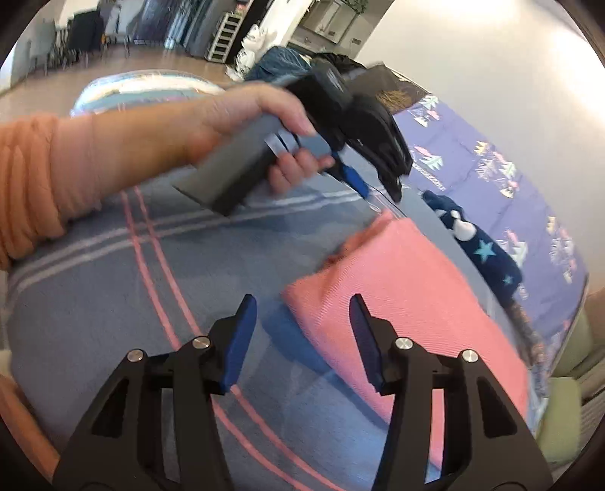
How far into the scene is pixel x=165, y=303, counting from the camera? Answer: approximately 11 cm
What's the camera's distance to pixel x=227, y=206? Answer: approximately 14 cm
Tell me the distance between the camera and pixel x=282, y=42. Answer: approximately 207 cm
How much farther than pixel x=131, y=161 is pixel x=272, y=235 from the camera? Answer: approximately 8 cm
Could you estimate how far pixel x=180, y=243 is from the camera? Answer: approximately 14 cm
Compute the norm of the vector from pixel x=272, y=235 to pixel x=131, y=161. Answer: approximately 13 cm
